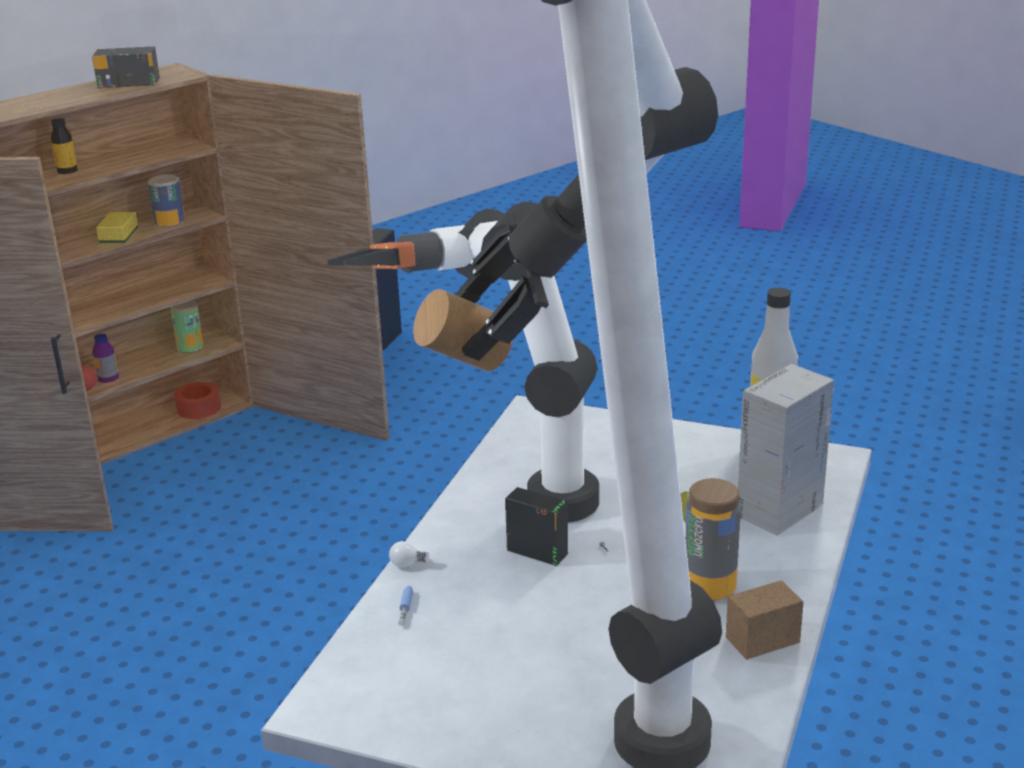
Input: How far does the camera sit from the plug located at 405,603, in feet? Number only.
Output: 5.3
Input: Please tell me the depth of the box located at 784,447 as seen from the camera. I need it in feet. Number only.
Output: 5.5
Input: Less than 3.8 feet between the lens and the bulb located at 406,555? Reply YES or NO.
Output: NO
